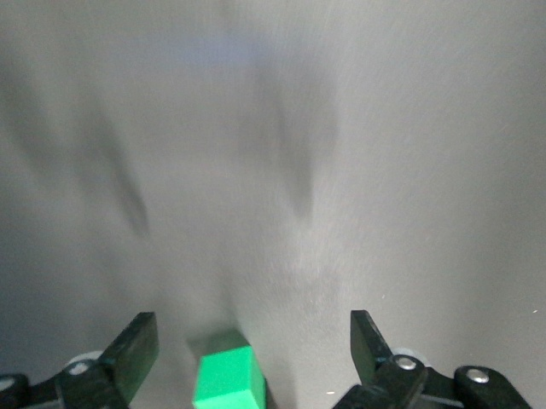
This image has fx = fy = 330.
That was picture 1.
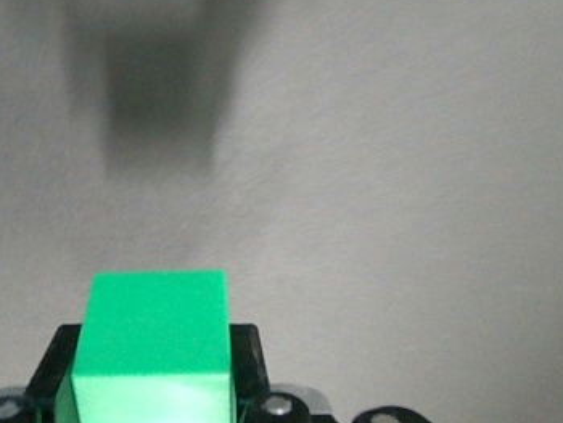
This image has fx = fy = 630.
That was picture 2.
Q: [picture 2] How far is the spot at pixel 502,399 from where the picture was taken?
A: 0.293 m.
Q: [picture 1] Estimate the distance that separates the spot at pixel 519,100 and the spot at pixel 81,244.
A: ~0.258 m
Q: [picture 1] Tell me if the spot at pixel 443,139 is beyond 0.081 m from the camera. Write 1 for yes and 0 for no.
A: 1
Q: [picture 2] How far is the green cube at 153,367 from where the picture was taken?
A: Approximately 0.136 m.
